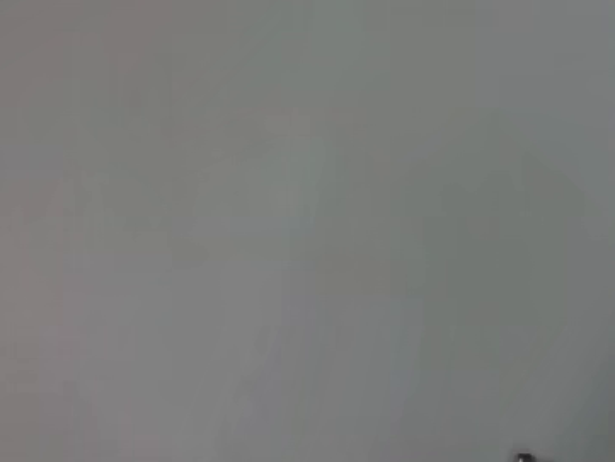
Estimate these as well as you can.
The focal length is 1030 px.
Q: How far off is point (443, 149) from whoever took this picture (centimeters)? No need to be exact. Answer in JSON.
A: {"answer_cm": 19}
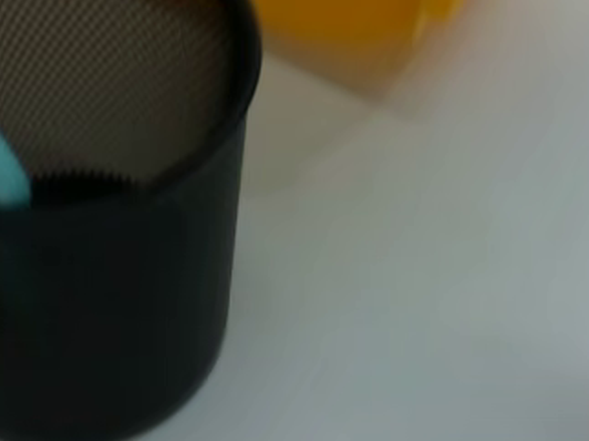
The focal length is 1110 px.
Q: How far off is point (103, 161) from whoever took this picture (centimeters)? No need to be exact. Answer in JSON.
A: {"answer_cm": 28}
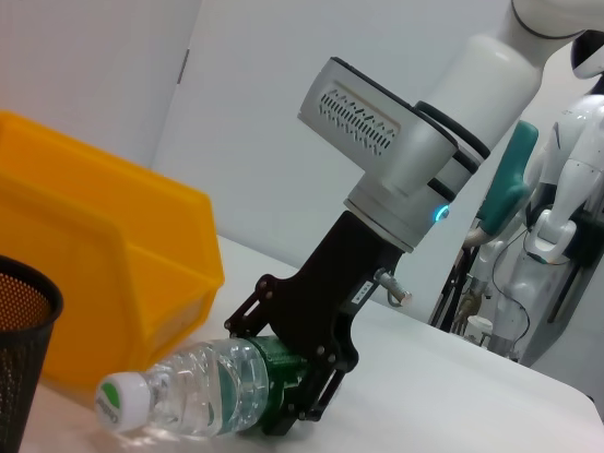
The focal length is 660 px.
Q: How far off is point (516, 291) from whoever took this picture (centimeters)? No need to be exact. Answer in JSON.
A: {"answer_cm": 178}
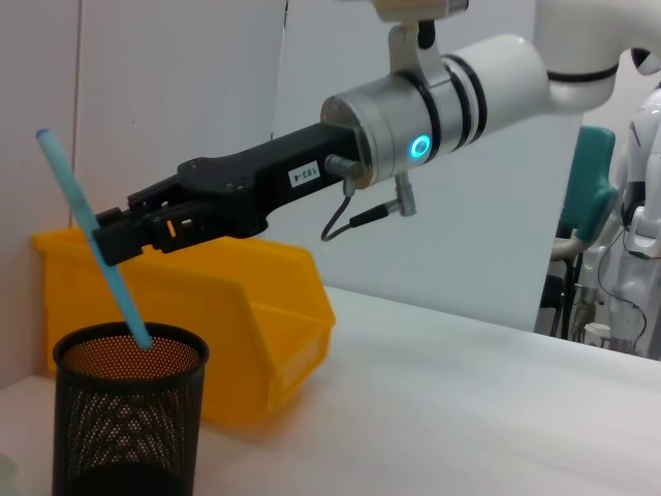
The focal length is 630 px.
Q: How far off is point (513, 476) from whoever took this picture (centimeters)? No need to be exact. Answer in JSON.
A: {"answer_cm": 47}
